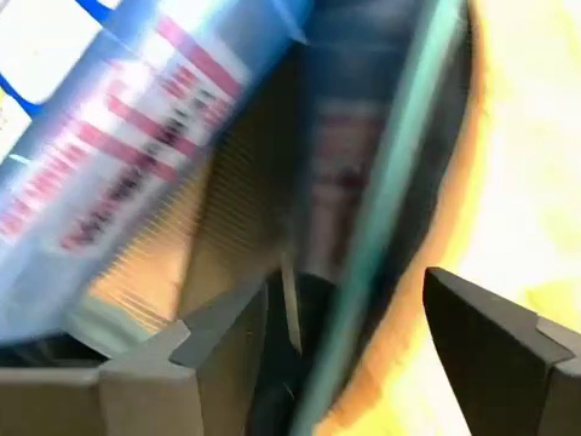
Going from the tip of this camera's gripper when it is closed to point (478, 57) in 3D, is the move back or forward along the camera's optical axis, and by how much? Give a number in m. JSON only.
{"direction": "forward", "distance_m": 0.064}

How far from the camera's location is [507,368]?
0.067 metres

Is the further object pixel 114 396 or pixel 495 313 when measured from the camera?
pixel 495 313

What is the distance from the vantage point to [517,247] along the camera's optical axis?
17.8 centimetres

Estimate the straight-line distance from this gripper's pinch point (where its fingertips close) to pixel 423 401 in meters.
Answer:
0.127

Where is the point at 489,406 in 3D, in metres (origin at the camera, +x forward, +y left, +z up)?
(0.073, -0.039, -0.036)

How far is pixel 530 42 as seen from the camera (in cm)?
16.7

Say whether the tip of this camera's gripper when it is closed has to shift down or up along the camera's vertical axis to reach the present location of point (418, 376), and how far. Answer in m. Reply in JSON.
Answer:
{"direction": "down", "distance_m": 0.062}

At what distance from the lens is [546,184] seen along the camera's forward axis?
0.172 meters

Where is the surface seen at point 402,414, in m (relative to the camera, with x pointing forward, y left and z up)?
(0.200, -0.059, -0.103)

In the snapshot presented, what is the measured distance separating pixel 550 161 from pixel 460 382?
13.4 centimetres

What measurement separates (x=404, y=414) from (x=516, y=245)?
10.4 cm

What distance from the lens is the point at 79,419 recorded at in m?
0.036

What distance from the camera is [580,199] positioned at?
17.0 cm

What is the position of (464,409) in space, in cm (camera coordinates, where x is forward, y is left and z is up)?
(8.3, -3.8, -4.2)

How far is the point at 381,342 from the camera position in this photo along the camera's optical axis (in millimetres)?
198

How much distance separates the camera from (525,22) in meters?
0.167

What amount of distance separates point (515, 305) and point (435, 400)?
0.142m

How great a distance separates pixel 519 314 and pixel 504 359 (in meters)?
0.011

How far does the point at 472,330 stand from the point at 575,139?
14.0 cm

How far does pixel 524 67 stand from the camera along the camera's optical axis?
169 millimetres

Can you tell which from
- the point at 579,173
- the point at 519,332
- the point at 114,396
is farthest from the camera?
the point at 579,173

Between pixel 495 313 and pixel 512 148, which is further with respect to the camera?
pixel 512 148

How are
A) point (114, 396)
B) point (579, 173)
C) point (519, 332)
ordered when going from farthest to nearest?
point (579, 173)
point (519, 332)
point (114, 396)

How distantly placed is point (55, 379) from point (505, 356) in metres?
0.068

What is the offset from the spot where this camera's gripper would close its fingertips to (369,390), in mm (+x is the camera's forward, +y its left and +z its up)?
(94, -25, -71)

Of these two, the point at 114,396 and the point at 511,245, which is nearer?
the point at 114,396
